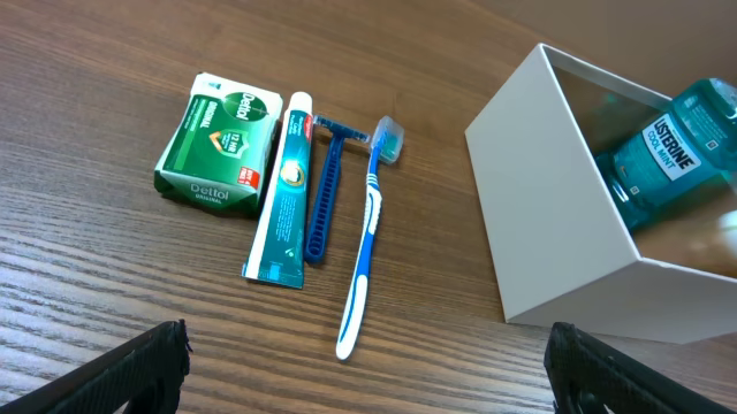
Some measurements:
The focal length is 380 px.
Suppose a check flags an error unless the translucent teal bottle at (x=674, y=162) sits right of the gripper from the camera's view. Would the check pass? yes
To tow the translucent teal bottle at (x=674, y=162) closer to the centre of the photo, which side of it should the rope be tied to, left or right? left
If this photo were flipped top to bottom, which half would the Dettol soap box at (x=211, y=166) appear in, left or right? left
